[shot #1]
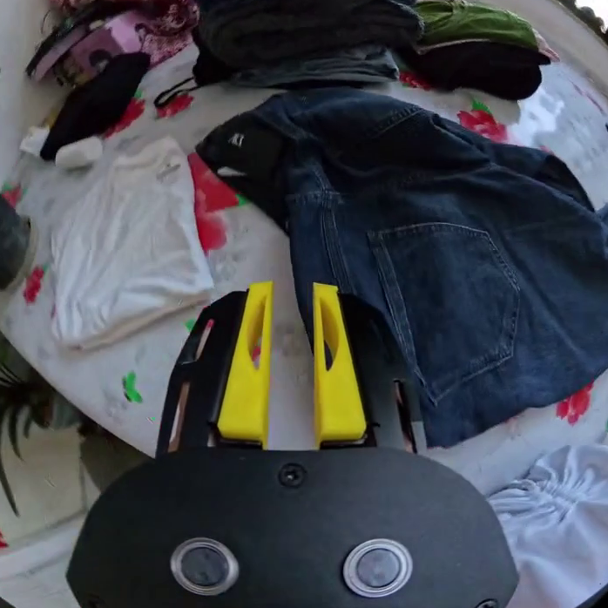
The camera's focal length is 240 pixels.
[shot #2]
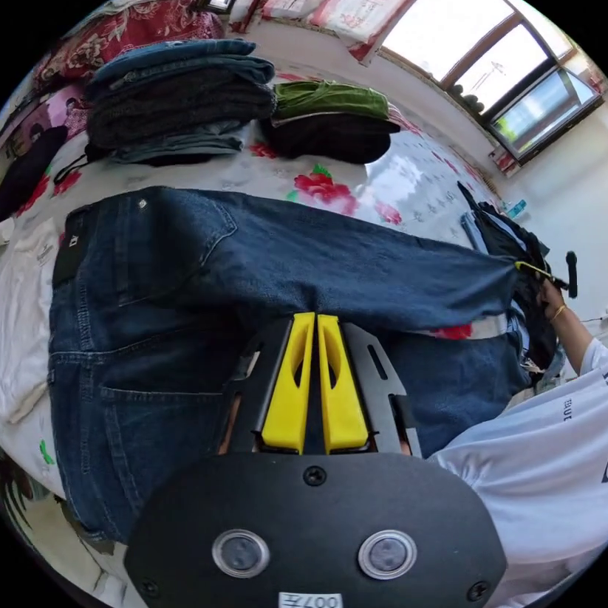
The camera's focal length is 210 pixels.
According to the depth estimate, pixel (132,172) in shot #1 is 29.5cm from the camera.
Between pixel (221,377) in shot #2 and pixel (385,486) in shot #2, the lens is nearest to pixel (385,486) in shot #2.
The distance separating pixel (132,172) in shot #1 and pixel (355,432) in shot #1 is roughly 44.1cm.
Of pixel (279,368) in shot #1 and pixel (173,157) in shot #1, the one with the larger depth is pixel (173,157) in shot #1.
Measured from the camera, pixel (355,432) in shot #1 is 6.4cm away.
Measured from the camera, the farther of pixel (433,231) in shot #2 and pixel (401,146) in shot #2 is pixel (401,146) in shot #2.
